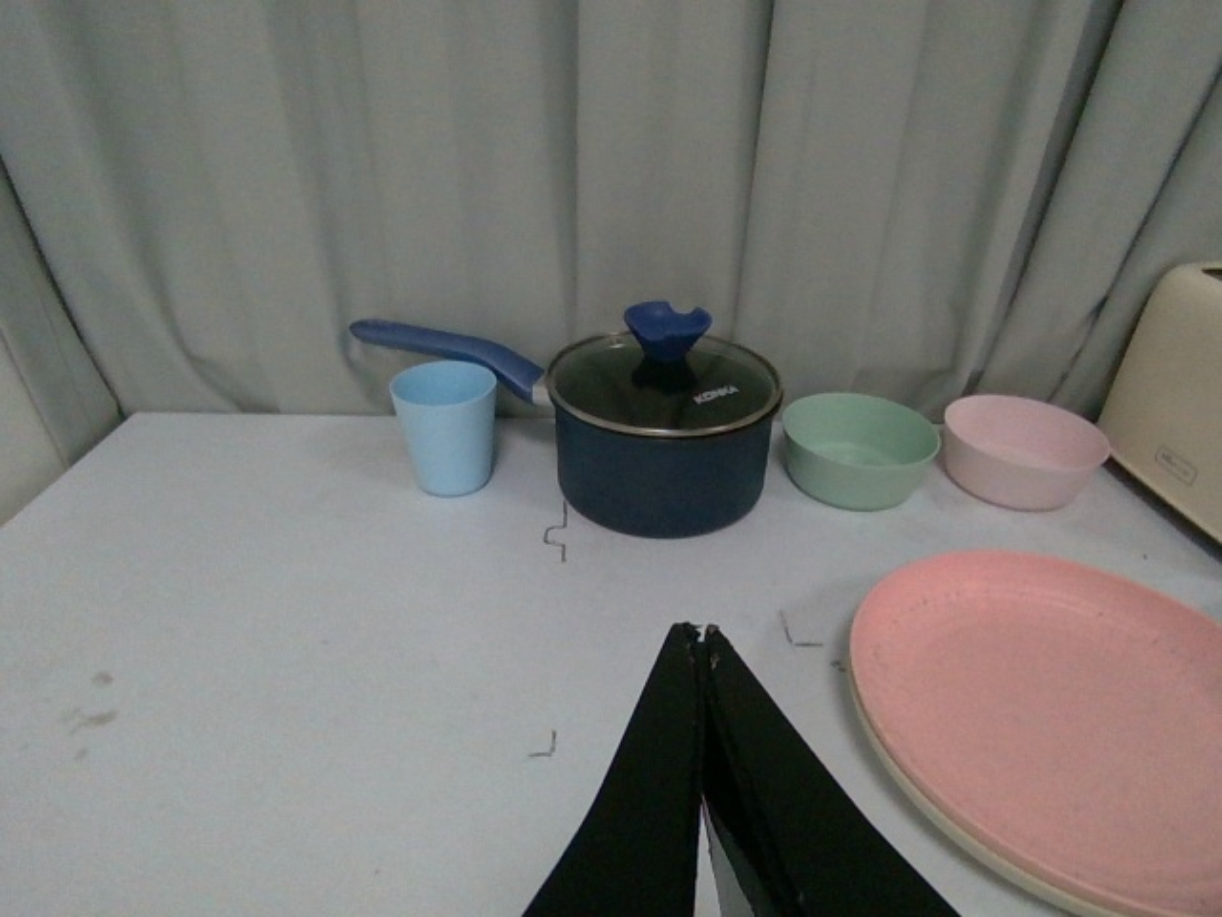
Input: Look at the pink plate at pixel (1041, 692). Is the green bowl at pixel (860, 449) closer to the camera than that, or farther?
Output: farther
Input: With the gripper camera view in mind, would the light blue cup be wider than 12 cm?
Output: No.
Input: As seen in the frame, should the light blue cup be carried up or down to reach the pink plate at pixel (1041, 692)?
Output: down
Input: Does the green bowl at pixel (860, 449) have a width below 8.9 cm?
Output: No.
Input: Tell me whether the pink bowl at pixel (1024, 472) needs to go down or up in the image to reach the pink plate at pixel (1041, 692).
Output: down
